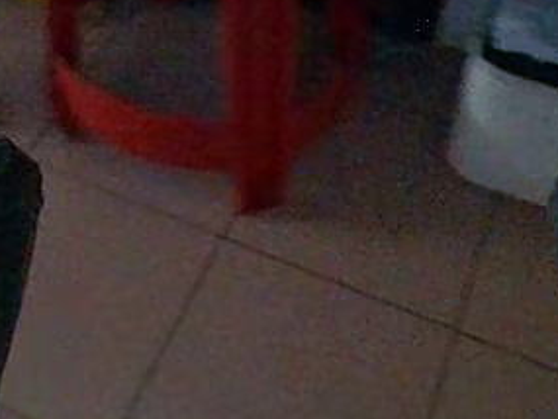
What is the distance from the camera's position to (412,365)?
872mm

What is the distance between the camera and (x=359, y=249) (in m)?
0.939

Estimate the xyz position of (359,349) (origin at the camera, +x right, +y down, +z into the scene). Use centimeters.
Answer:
(8.4, 14.8, 87.7)

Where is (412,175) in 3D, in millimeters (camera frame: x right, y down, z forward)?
(162, -44, 997)

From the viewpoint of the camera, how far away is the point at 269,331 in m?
0.882

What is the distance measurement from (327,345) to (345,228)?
5.82 inches

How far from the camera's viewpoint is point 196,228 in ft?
3.090

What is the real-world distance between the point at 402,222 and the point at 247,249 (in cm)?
18.7

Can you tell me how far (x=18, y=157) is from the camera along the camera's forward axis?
3.64 inches

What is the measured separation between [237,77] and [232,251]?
0.232 m

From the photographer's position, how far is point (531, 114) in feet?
2.797

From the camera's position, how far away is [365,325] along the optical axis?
0.890 m

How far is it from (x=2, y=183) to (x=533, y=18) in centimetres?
78.7

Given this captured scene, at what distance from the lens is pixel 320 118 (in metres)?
0.909

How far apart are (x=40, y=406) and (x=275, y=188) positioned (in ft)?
1.146

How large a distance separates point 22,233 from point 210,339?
0.793 meters

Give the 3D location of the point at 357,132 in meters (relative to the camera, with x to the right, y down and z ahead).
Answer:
(0.099, -0.100, 1.028)

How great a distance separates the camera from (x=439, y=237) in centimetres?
95.2
